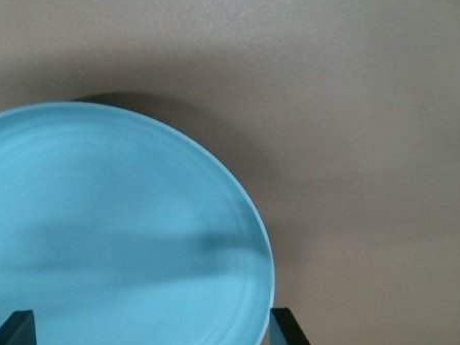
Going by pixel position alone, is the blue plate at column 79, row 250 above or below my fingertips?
above
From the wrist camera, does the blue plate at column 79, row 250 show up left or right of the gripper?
left
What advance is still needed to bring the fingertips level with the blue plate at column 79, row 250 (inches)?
approx. 2.5 inches
